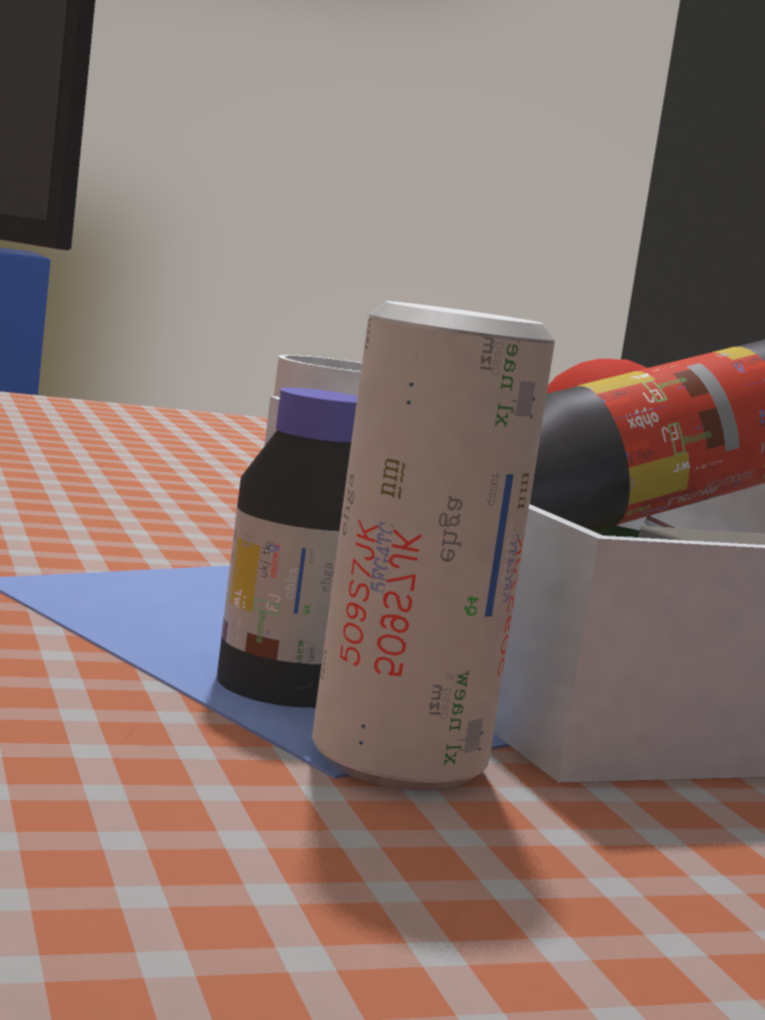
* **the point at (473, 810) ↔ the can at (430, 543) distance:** 8 cm.
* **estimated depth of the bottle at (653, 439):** 54 cm.
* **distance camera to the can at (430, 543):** 38 cm.
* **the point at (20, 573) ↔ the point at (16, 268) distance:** 213 cm.
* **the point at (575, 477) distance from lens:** 53 cm.
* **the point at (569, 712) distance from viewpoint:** 42 cm.
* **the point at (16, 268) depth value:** 260 cm.
